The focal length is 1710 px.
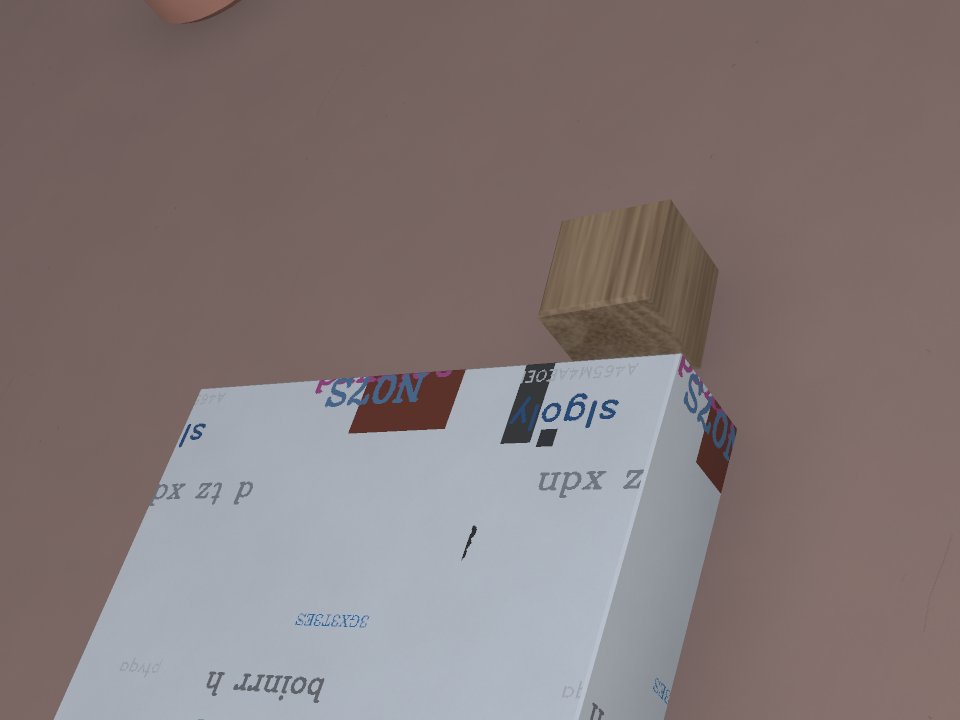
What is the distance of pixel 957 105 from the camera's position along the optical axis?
0.518 m

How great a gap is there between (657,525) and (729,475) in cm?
4.3

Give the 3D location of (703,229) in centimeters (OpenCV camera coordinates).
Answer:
(7.1, -4.2, 54.3)

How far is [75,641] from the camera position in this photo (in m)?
0.584

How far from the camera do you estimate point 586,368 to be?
18.74 inches

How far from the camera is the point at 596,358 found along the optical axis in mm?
515

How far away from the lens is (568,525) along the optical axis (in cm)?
44.5

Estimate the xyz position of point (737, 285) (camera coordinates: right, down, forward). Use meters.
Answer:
(0.079, -0.023, 0.521)

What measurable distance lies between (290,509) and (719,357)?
0.135 meters

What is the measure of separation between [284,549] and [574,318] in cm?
10.8

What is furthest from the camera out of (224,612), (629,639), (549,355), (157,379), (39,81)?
(39,81)

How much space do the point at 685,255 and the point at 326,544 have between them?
0.136 m

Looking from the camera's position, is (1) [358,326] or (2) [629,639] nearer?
(2) [629,639]

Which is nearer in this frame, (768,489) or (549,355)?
(768,489)

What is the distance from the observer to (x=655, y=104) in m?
0.593

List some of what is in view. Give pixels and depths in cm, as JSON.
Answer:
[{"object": "cube", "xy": [630, 286], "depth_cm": 48.9}]

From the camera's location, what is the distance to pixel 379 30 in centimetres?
71.6

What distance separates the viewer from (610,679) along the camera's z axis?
421 mm
